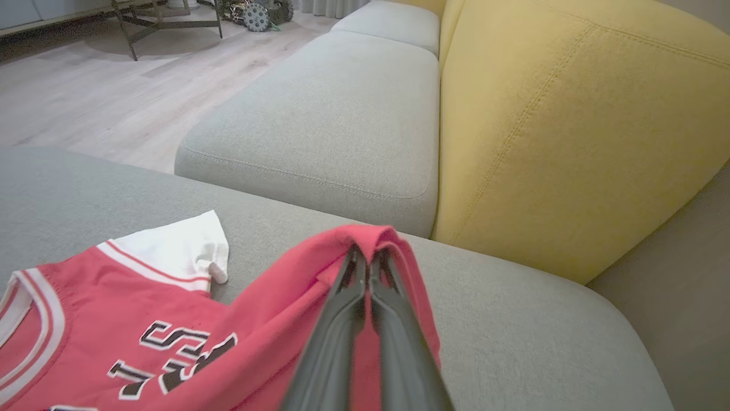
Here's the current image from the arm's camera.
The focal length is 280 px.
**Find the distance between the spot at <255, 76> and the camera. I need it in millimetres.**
Looks like 1674 millimetres.

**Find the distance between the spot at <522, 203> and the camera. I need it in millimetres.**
Looks like 429 millimetres.

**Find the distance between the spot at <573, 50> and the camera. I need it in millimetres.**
Looks like 317 millimetres.

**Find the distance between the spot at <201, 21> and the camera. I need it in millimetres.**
Looks like 1975 millimetres.

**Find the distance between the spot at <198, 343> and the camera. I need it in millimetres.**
Looks like 230 millimetres.

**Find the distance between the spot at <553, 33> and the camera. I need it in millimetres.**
Looks like 343 millimetres.

